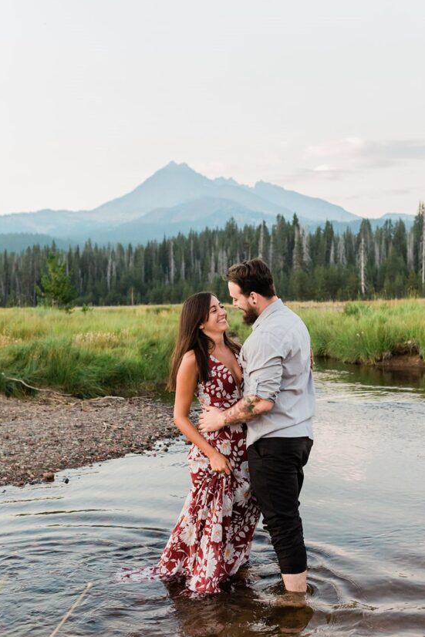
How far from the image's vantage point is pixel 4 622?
16.0 feet

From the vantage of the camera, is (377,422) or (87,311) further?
(87,311)

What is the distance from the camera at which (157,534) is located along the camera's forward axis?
6.65 metres

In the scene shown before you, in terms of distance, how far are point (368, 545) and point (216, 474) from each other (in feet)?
6.32

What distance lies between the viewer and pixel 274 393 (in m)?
4.48

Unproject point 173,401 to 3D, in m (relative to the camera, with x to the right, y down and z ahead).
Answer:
(-0.76, 1.60, 14.65)

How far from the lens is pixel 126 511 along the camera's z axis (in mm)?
7410

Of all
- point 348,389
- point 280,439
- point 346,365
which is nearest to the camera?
point 280,439

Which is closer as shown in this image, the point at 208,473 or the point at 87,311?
the point at 208,473

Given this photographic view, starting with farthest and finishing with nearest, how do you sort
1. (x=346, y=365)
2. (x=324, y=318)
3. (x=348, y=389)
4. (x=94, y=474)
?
(x=324, y=318) → (x=346, y=365) → (x=348, y=389) → (x=94, y=474)

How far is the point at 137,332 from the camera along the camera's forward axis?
804 inches

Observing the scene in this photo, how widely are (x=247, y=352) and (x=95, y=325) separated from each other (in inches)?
691

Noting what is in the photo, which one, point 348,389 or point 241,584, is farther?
point 348,389

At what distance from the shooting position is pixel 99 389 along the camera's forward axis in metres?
14.9

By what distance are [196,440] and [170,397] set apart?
1045 cm

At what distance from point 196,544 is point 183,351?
4.51 feet

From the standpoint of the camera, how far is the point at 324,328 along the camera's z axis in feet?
80.2

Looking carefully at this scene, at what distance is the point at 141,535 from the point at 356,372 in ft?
44.5

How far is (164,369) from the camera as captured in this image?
1741cm

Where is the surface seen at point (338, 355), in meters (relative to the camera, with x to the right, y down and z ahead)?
(3.77, 1.09, 22.62)

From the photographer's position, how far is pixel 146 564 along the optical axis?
590cm

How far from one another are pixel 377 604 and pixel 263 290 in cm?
232

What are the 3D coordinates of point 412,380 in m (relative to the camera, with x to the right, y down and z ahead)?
(4.61, 1.44, 17.49)
